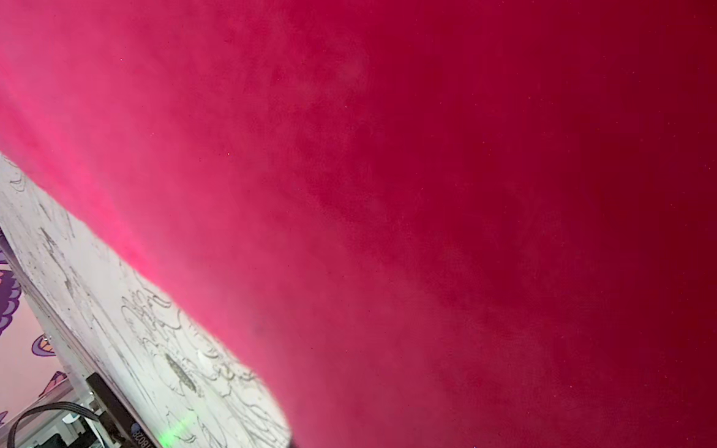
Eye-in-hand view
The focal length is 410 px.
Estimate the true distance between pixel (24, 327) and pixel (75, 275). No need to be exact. The estimated distance from pixel (75, 275) to pixel (24, 327) is 17in.
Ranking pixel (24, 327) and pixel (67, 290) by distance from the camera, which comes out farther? In this photo, of pixel (24, 327) and pixel (67, 290), the more distant one is pixel (24, 327).
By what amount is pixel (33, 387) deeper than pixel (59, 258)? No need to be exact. Depth-wise, pixel (33, 387) exceeds pixel (59, 258) by 14in.
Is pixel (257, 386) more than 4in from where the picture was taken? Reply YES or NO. YES
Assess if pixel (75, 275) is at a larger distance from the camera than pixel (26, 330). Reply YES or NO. NO
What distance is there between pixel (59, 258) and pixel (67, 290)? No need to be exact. Between pixel (59, 258) and pixel (67, 290), the distance is 2in.
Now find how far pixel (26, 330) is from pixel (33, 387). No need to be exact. Pixel (26, 330) lies at a distance from pixel (33, 387) of about 4in.
